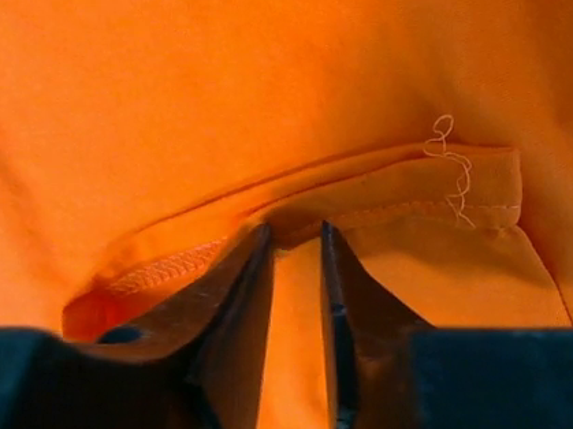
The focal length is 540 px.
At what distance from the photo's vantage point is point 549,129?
0.123 m

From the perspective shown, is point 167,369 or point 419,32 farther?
point 419,32

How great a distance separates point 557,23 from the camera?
0.111 m

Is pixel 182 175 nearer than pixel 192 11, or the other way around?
pixel 192 11

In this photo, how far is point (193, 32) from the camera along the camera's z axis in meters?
0.130

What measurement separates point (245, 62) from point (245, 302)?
5.8 centimetres

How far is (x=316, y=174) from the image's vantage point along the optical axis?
141 mm

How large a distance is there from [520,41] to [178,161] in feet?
0.303

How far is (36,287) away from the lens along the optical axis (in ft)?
0.620

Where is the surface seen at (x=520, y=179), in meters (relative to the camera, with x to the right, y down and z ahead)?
(0.057, -0.008, 0.129)

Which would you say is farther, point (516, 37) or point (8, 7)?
point (8, 7)

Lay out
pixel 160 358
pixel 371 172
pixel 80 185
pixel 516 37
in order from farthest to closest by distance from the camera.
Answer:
pixel 80 185, pixel 371 172, pixel 516 37, pixel 160 358

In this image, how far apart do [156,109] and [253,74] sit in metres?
0.030

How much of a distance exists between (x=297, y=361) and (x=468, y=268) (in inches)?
2.56

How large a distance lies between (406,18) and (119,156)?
0.286 ft

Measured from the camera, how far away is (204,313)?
88 millimetres

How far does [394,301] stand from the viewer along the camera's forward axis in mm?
93

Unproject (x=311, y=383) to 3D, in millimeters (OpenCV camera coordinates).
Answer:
(8, 55, 182)

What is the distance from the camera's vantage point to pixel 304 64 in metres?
0.128

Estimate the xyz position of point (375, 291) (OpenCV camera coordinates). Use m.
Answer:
(0.016, 0.014, 0.097)

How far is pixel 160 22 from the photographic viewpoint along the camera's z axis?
0.429 ft

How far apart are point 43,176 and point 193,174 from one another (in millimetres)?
49

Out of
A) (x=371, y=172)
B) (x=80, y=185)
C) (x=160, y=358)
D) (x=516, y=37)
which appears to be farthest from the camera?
(x=80, y=185)
